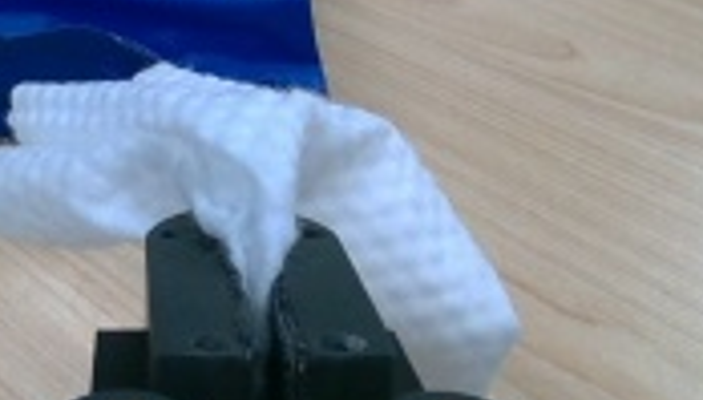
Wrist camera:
The depth of point (426, 58) exceeds that of point (563, 341) by 2.7 in.
In the depth comparison of point (535, 252) and point (676, 14), the closer one is point (535, 252).
In camera coordinates, point (668, 393) has a depth of 8.2 in.
The range from the camera to point (599, 337) is 8.5 in.
In this image, the depth of point (652, 115) is roughly 10.9 in.
The segment joining point (676, 14) and point (668, 393) has a length of 6.0 in.
